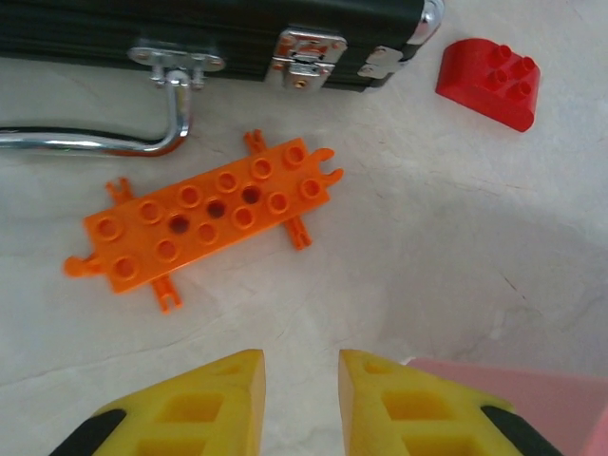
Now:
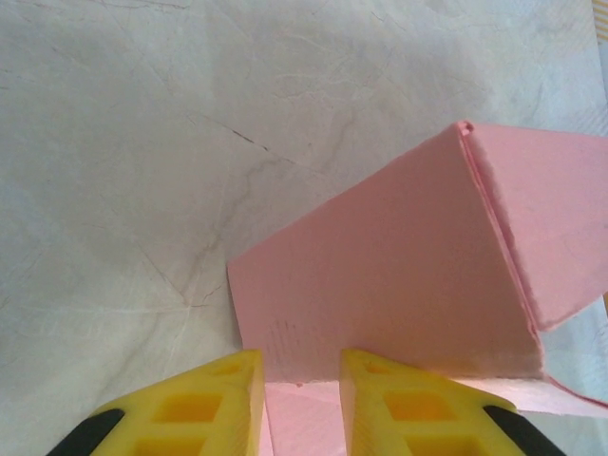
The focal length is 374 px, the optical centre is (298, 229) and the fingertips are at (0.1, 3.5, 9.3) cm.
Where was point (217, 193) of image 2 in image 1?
[481, 315]
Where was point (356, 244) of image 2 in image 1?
out of view
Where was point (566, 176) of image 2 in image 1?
out of view
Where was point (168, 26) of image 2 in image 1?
[485, 204]
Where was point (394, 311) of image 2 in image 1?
out of view
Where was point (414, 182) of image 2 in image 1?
out of view
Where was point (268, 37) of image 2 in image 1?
[546, 222]
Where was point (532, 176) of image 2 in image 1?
out of view
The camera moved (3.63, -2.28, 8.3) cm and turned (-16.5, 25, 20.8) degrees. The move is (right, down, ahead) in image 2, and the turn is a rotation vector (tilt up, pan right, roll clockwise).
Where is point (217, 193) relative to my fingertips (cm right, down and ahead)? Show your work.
In image 1: (481, 315)
Lens distortion: small
Without the rotation = (481, 315) rotated by (16.5, -25, -20.8) degrees = (304, 168)
Shift in x = 304 − 217 = 87 px
Pixels from centre = 304 − 298 = 6 px
Depth = (focal length × move right − pixels from centre × move ahead) / shift = (374 × 3.63 − 6 × 8.3) / 87 = (1357.62 − 49.8) / 87 = 1307.82 / 87 = 15.0 cm
Right of the camera = (x − centre x) × depth / focal length = (217 − 298) × 15.0 / 374 = -3.2 cm
Down from the camera = (y − centre y) × depth / focal length = (193 − 229) × 15.0 / 374 = -1.4 cm
From the fingertips = (right, down, depth) − fingertips = (-3.2, -1.4, 15.0) − (0.1, 3.5, 9.3) = (-3.3, -4.9, 5.7) cm
Would the fingertips close on that exact spot? no
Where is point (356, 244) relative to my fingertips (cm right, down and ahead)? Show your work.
In image 1: out of view, so can't triangulate
Depth by eye ≈ 8.8 cm
Right of the camera = (x − centre x) × depth / focal length = (356 − 298) × 8.8 / 374 = 1.4 cm
Down from the camera = (y − centre y) × depth / focal length = (244 − 229) × 8.8 / 374 = 0.4 cm
From the fingertips = (right, down, depth) − fingertips = (1.4, 0.4, 8.8) − (0.1, 3.5, 9.3) = (1.3, -3.1, -0.5) cm
Would the fingertips close on that exact spot? no
